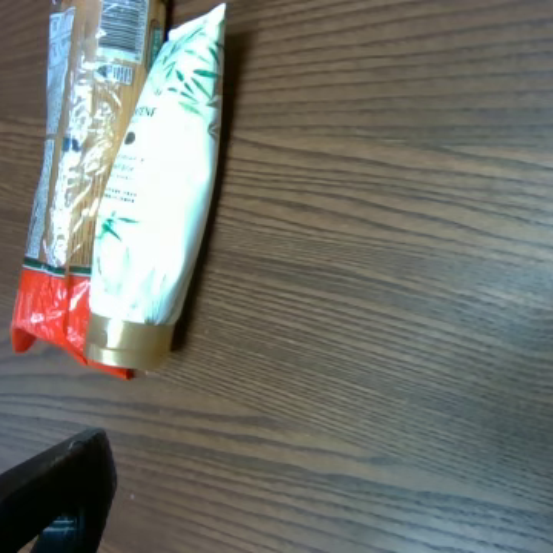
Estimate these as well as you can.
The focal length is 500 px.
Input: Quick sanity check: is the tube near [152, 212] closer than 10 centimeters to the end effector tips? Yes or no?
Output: no
